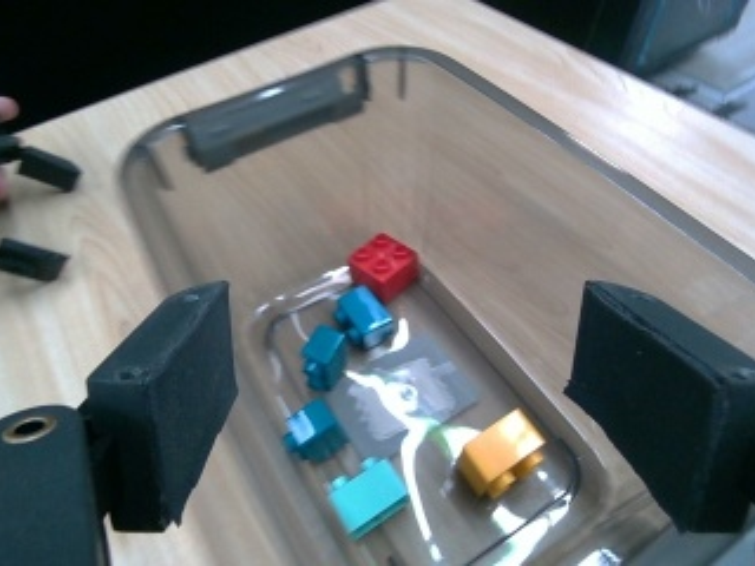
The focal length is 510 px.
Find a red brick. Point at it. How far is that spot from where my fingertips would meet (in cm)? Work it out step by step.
Where the fingertips would meet: pixel (402, 312), depth ≈ 11.2 cm
Red brick: pixel (385, 262), depth ≈ 30.5 cm
Ahead = object depth - fingertip depth = 30.5 - 11.2 = 19.3 cm
Right of the fingertips ≈ 0.5 cm
Down from the fingertips ≈ -1.8 cm
Straight-line distance = √(ahead² + right² + down²) = √(19.3² + 0.5² + (-1.8)²) = 19.4 cm
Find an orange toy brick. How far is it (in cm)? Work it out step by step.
Location: (501, 453)
Edges: (468, 483), (534, 425)
Size in the image = √((534 - 468)² + (483 - 425)²) = 88 px
True size ≈ 3.9 cm
Distance = focal length · true size / size in the image = 510 · 3.9 / 88 = 22.6 cm
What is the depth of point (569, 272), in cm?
23.3
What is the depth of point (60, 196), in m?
0.40
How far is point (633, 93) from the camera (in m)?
0.45
